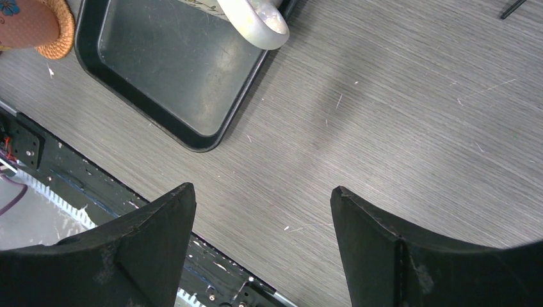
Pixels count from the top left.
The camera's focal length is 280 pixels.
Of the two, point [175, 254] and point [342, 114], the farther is point [342, 114].
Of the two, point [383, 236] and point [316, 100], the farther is point [316, 100].
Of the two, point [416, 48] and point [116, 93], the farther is point [116, 93].
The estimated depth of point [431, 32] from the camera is 0.249 m.
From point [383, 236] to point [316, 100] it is 0.234 m.
